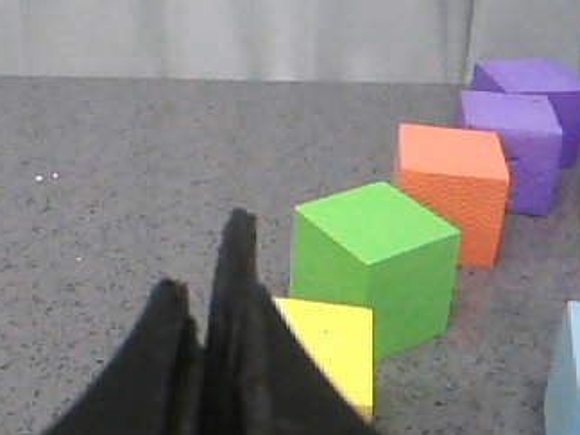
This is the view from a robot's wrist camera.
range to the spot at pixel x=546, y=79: 629 millimetres
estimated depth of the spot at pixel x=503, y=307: 502 millimetres
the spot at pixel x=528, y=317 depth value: 496 millimetres
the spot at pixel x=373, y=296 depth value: 428 millimetres
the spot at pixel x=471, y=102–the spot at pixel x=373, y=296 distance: 214 millimetres
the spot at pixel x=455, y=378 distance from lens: 449 millimetres
